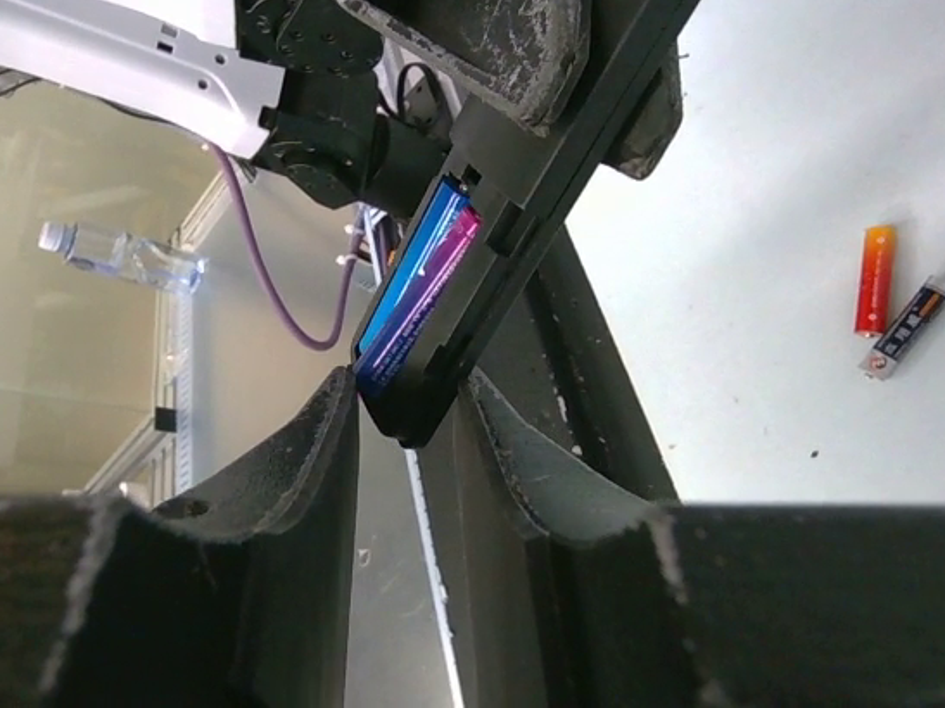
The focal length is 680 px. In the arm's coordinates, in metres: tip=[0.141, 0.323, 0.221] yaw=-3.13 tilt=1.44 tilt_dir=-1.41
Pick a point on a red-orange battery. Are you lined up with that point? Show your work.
Red-orange battery: pixel (878, 259)
Going straight down, the gripper lands at: (798, 495)
Offset right in the picture ≈ 0.056 m
Offset up in the picture ≈ 0.078 m
Picture right, in the arm's axes = (cos(yaw), sin(yaw)) = (cos(-3.13), sin(-3.13)) = (-1.000, -0.012)
Picture up, in the arm's axes = (-sin(yaw), cos(yaw)) = (0.012, -1.000)
Move = offset right × picture right + offset up × picture up = 0.056 × (-1.000, -0.012) + 0.078 × (0.012, -1.000) = (-0.055, -0.079) m
Target = tip + move = (0.141, 0.323) + (-0.055, -0.079) = (0.086, 0.244) m
Length of the move = √((-0.055)² + (-0.079)²) = 0.096 m
Lined up (within 0.02 m)? 0.096 ≥ 0.02, so no
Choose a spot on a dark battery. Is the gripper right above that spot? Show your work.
Dark battery: pixel (932, 297)
Going straight down, the gripper lands at: (798, 495)
Offset right in the picture ≈ 0.067 m
Offset up in the picture ≈ 0.057 m
Picture right, in the arm's axes = (cos(yaw), sin(yaw)) = (cos(-3.13), sin(-3.13)) = (-1.000, -0.012)
Picture up, in the arm's axes = (-sin(yaw), cos(yaw)) = (0.012, -1.000)
Move = offset right × picture right + offset up × picture up = 0.067 × (-1.000, -0.012) + 0.057 × (0.012, -1.000) = (-0.066, -0.058) m
Target = tip + move = (0.141, 0.323) + (-0.066, -0.058) = (0.075, 0.265) m
Length of the move = √((-0.066)² + (-0.058)²) = 0.088 m
Lined up (within 0.02 m)? 0.088 ≥ 0.02, so no
